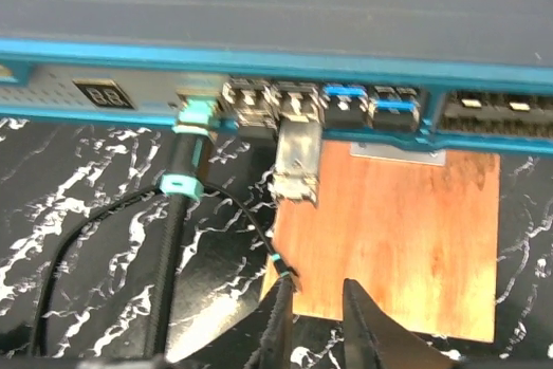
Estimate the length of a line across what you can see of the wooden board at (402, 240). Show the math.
Physical size ≈ 22.1 cm
Edges: (274, 231), (496, 248)
Size in pixels = √((496 - 274)² + (248 - 231)²) = 223 px
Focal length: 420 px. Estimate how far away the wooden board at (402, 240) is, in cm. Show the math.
Distance = focal length × physical size / size in pixels = 420 × 22.1 / 223 = 41.6 cm
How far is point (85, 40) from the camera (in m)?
0.121
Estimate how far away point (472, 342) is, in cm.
39.4
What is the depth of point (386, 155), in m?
0.435
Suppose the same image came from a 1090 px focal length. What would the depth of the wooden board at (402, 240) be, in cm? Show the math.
Distance = focal length × physical size / size in pixels = 1090 × 22.1 / 223 = 108.0 cm
